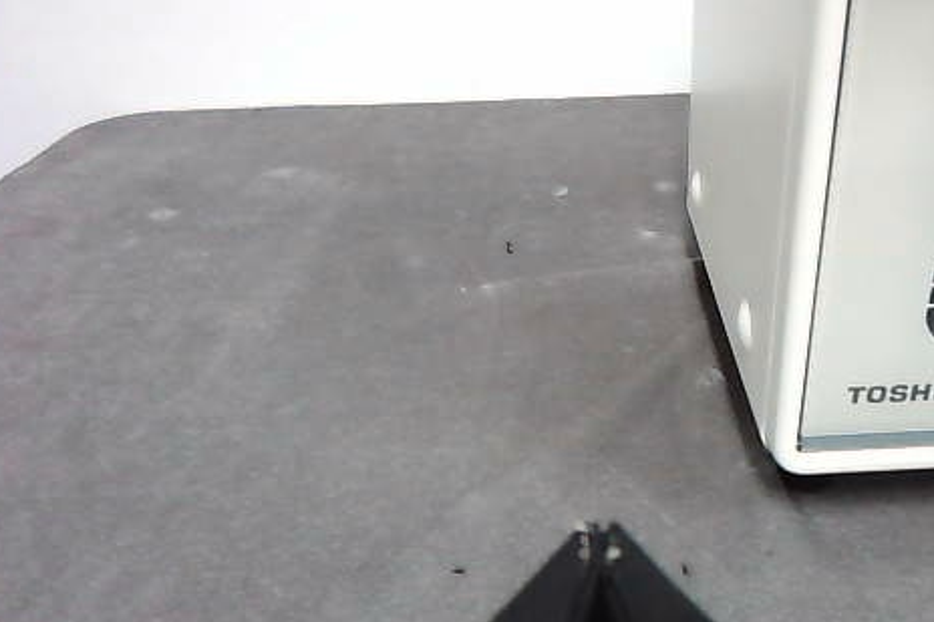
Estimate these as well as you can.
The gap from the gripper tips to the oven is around 15.6cm.
